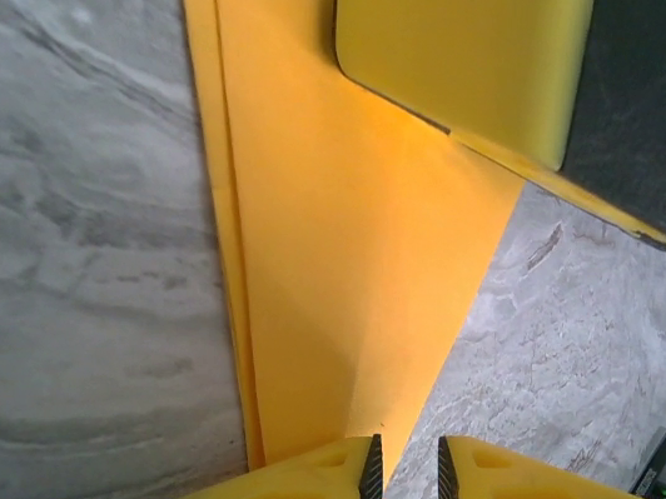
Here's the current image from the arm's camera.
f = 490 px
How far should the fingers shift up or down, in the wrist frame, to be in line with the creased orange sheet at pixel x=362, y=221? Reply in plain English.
A correction of 0.042 metres up.

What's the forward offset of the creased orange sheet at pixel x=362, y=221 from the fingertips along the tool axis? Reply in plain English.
0.017 metres forward.

